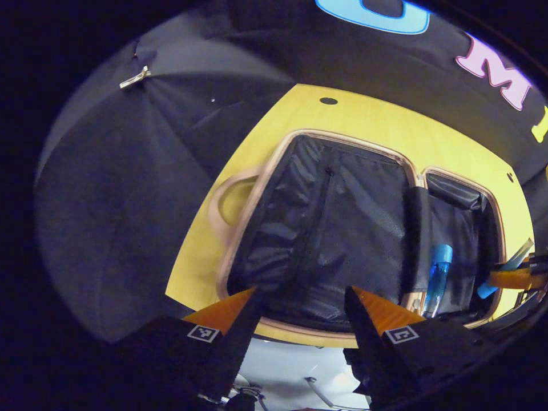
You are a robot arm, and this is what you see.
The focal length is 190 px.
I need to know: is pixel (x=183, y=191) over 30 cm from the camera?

yes

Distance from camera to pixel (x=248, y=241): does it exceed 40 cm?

no

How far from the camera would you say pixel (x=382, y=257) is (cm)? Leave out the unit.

17.6

